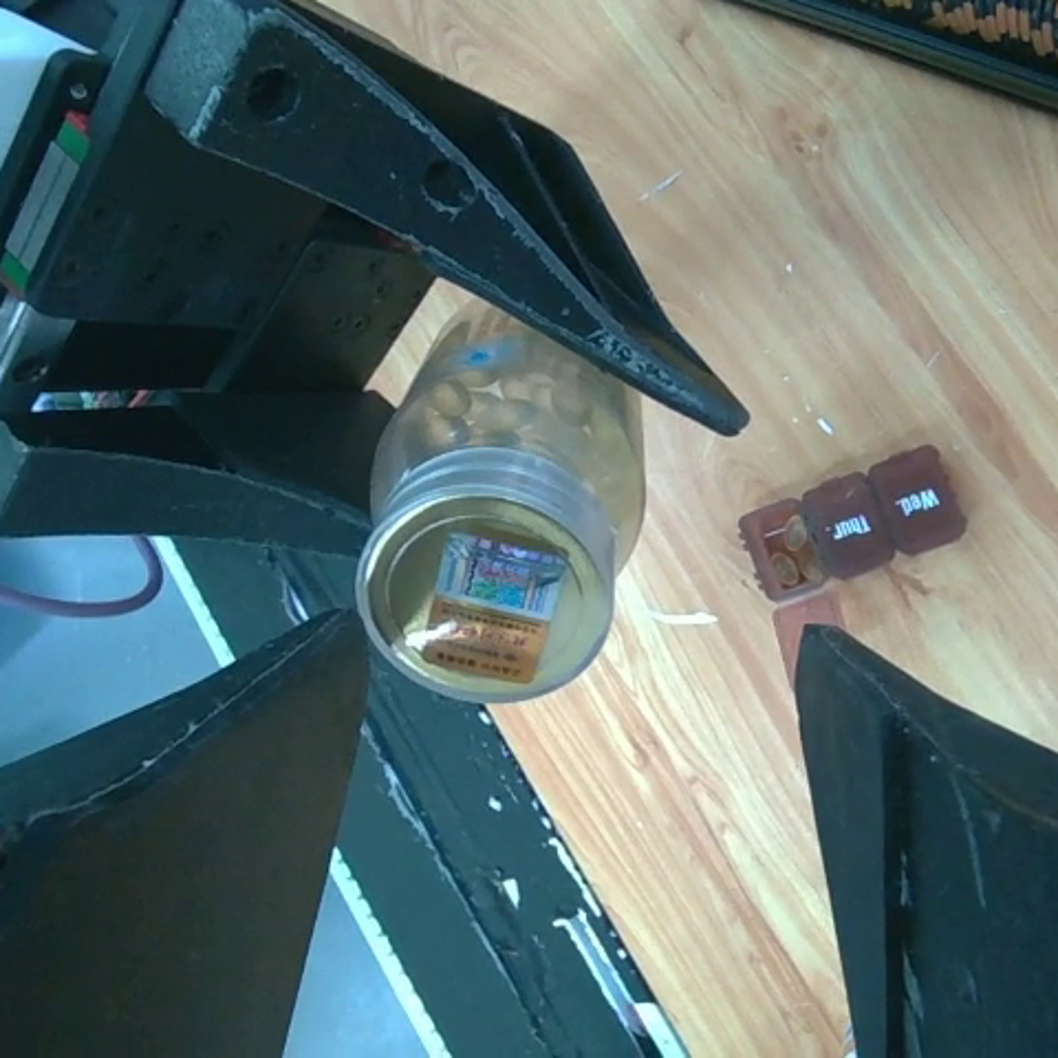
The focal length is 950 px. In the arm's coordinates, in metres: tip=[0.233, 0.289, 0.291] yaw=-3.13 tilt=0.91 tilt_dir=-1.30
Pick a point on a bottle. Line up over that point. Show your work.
Bottle: pixel (510, 452)
Spot straight below the gripper: (801, 558)
Error right in the image ~ -0.011 m
Error up in the image ~ 0.029 m
Image right, in the arm's axes = (cos(yaw), sin(yaw)) = (cos(-3.13), sin(-3.13)) = (-1.000, -0.012)
Image up, in the arm's axes = (-sin(yaw), cos(yaw)) = (0.012, -1.000)
Move = error right * image right + error up * image up = -0.011 * (-1.000, -0.012) + 0.029 * (0.012, -1.000) = (0.011, -0.029) m
New position = tip + move = (0.233, 0.289) + (0.011, -0.029) = (0.244, 0.260) m
Distance to move = sqrt(0.011**2 + (-0.029)**2) = 0.031 m
Lined up already (within 0.02 m)? 0.031 >= 0.02, so no
